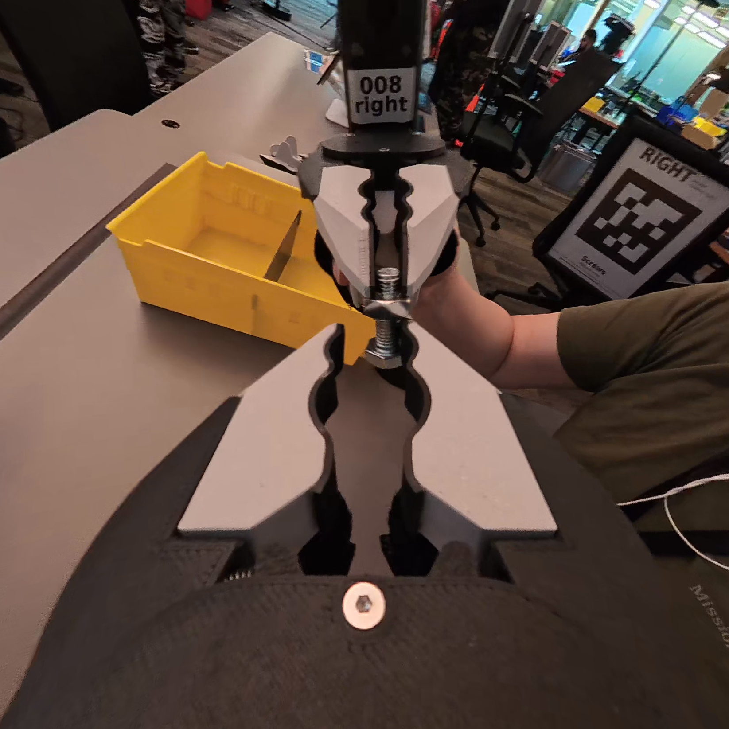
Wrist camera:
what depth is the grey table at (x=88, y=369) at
36.0 centimetres.
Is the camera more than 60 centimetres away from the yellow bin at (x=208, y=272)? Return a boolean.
False
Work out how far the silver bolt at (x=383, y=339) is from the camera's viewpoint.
13.8 centimetres.
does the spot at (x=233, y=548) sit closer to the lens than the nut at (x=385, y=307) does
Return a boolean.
True
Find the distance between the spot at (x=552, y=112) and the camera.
193.4 centimetres.
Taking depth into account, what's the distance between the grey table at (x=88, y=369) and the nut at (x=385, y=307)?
36.4 centimetres.
